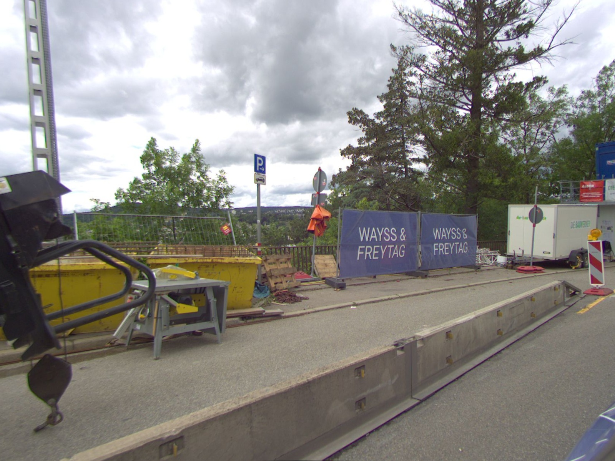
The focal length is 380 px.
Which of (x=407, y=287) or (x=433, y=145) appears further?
(x=433, y=145)

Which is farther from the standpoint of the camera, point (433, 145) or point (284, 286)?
point (433, 145)

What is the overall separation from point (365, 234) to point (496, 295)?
3445 mm

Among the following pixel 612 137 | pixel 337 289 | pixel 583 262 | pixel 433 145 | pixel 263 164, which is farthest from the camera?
pixel 612 137

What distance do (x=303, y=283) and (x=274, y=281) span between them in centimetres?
91

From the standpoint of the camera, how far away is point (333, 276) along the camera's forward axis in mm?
10756

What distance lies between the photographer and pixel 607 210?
19.0 metres

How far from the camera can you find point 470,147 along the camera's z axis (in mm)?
17575

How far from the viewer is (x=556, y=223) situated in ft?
47.5

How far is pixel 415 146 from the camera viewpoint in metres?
24.5

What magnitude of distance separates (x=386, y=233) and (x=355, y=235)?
1.24 m

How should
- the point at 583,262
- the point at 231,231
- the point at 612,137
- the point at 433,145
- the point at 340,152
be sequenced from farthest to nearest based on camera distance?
the point at 612,137, the point at 340,152, the point at 433,145, the point at 583,262, the point at 231,231

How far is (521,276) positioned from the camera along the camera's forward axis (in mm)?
12336

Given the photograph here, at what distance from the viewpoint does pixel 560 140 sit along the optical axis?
23742mm

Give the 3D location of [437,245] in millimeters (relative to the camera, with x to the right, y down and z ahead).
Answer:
(4250, 475, 12516)

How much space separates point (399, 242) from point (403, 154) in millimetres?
14252

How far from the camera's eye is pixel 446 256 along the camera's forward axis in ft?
42.1

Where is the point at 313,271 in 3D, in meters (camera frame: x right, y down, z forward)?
(0.18, 1.08, 10.61)

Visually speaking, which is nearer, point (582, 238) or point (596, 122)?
point (582, 238)

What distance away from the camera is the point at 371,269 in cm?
1071

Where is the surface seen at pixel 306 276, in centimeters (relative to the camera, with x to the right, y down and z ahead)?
(-4, 118, 1026)

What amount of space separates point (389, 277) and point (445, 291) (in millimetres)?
2029

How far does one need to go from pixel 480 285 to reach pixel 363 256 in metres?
3.35
